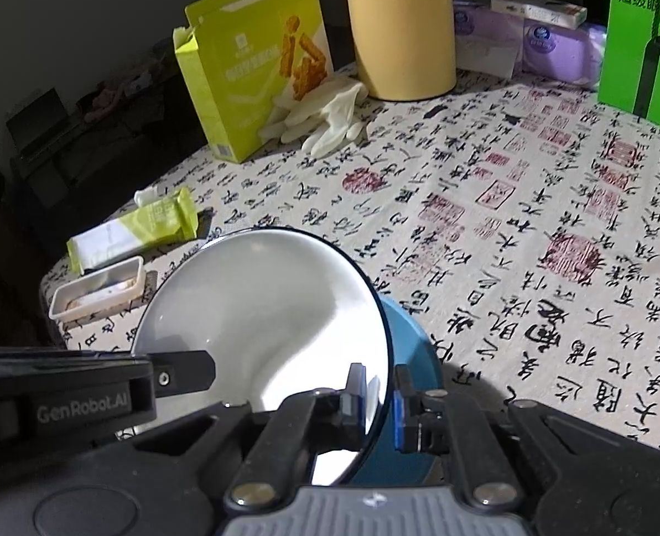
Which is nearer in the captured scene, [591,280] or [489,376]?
[489,376]

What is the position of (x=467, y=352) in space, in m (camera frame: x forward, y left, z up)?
(0.264, -0.093, -0.058)

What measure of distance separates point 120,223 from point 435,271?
1.040 feet

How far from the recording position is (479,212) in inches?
13.95

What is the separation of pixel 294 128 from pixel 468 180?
222mm

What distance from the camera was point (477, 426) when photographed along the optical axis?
74 millimetres

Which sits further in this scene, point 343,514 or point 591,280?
point 591,280

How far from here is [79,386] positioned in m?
0.09

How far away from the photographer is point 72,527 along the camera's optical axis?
0.137 feet

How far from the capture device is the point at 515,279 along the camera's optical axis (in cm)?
29.7

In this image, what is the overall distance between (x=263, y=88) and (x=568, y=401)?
18.11 inches

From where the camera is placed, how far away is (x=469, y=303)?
0.29 meters

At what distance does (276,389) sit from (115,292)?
0.907 ft

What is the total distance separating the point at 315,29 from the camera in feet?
1.65

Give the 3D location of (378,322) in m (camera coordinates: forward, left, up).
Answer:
(0.126, -0.015, -0.017)

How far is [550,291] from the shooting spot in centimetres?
28.1

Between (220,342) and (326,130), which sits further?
(326,130)

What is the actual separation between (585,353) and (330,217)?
9.89 inches

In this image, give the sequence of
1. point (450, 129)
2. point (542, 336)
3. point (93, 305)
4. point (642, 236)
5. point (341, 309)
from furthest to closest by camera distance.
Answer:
point (450, 129), point (93, 305), point (642, 236), point (542, 336), point (341, 309)

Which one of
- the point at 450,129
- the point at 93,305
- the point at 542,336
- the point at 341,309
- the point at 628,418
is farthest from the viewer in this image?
the point at 450,129

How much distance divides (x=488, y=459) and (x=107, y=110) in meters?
2.04

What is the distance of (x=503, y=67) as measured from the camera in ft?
1.74

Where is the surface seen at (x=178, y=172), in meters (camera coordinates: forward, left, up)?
(0.510, 0.203, 0.125)
